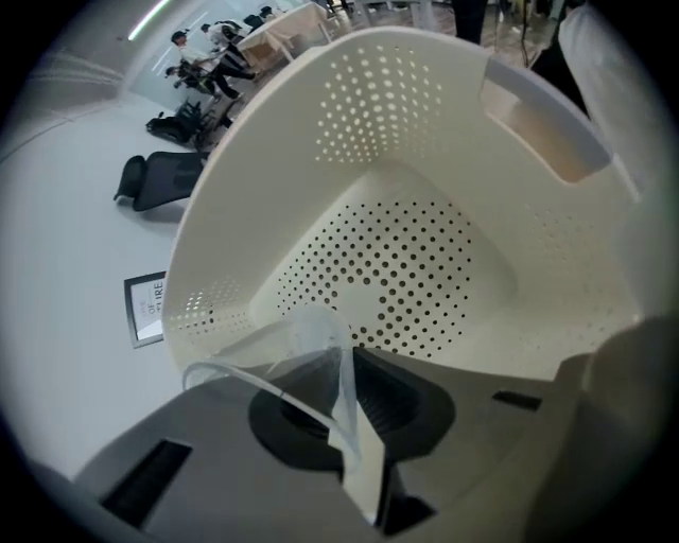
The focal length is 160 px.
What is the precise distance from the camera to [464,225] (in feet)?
0.52

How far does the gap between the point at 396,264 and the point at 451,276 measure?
0.07 meters

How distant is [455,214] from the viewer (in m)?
0.16

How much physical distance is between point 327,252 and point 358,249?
0.142ft

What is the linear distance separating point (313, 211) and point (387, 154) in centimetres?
12.3

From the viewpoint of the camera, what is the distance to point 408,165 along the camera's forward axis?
0.17m

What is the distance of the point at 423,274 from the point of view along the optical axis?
0.18 meters

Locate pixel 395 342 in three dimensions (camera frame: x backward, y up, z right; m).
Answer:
(-0.192, -0.091, 0.069)

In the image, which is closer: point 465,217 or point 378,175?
point 465,217

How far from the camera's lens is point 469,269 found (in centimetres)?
16.0

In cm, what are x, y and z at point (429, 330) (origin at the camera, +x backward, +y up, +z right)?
(-17.8, -7.3, 10.8)

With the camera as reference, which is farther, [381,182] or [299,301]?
[299,301]

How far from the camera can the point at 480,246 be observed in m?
0.15

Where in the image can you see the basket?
(424, 95)

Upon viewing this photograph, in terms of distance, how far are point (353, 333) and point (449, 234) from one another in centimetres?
17.4

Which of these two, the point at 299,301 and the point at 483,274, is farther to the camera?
the point at 299,301

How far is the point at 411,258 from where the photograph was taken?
0.18m

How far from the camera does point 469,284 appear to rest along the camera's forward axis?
0.16 meters
